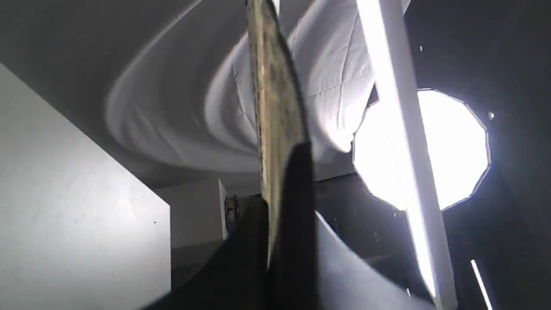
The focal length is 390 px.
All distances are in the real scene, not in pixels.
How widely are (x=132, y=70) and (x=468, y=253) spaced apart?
388.3 cm

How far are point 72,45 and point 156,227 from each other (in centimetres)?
81.2

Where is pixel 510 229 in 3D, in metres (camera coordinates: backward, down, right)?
(-3.504, 0.873, 2.145)

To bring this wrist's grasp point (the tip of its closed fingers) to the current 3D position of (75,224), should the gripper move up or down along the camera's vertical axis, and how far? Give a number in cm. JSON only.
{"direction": "down", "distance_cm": 8.6}

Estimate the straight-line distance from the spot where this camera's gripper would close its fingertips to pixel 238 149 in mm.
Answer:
2195

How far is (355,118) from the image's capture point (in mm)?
2586

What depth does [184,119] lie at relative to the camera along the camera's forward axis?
1870 mm

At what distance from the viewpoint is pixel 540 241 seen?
325.2 centimetres

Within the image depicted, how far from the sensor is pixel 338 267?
0.251ft

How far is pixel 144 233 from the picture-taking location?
0.71m

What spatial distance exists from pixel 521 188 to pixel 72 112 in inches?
136.29

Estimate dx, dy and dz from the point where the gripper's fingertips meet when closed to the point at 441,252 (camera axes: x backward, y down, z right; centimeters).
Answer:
(-8.8, 3.5, 9.0)

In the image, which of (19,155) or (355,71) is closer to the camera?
(19,155)

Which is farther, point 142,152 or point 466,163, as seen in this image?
point 466,163

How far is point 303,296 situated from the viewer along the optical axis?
65 mm

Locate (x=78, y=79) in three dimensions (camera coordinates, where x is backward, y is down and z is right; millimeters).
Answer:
(-1420, -191, -702)

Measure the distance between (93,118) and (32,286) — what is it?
136.8cm

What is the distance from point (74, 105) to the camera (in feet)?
5.03

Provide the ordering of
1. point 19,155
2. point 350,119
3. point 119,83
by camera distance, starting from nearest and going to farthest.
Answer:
point 19,155 < point 119,83 < point 350,119

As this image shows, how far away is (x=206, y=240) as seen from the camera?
2.29 metres

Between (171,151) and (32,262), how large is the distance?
68.00 inches

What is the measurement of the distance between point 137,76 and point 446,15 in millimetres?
2732

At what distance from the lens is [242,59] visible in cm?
159.4

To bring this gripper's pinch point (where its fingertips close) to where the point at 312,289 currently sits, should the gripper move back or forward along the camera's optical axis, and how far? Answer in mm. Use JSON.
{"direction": "back", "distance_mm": 54}

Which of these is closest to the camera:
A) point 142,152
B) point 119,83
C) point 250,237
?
point 250,237

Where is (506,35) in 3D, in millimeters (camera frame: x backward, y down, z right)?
(-2978, -742, 1797)

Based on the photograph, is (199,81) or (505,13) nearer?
(199,81)
